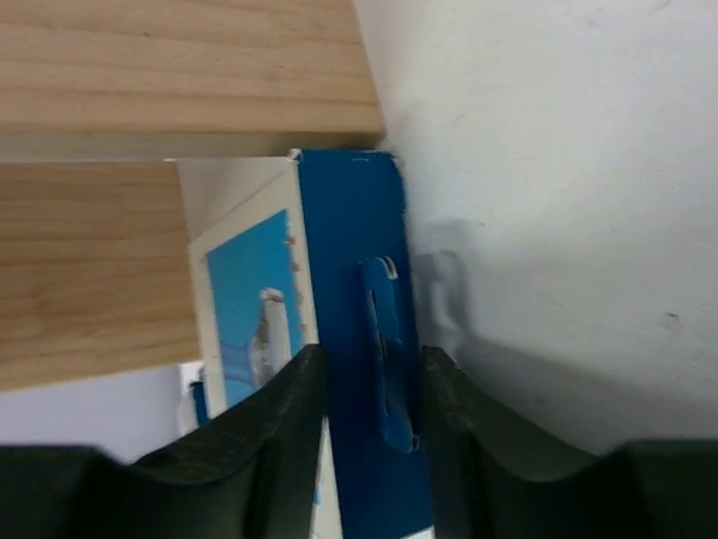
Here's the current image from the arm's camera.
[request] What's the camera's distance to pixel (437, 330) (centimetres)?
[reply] 16 cm.
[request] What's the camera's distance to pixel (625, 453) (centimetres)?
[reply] 3 cm.
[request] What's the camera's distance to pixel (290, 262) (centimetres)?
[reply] 17 cm.
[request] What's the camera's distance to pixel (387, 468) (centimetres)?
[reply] 15 cm.
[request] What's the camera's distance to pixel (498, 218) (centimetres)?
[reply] 13 cm.
